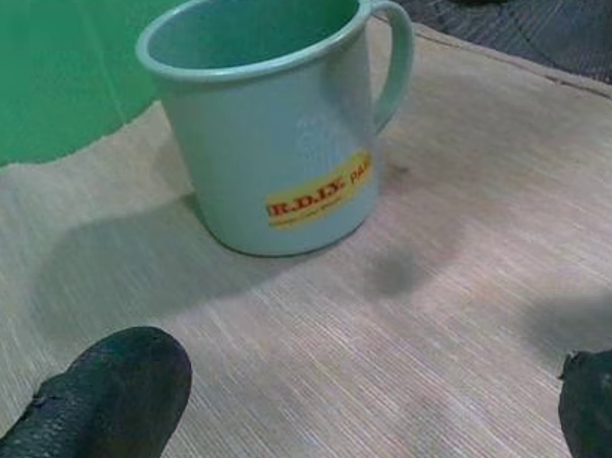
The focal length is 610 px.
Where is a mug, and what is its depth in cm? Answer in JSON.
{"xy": [272, 114], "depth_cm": 19.6}
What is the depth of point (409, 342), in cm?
20.4
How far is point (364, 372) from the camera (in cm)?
19.9
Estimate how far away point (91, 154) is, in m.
0.316
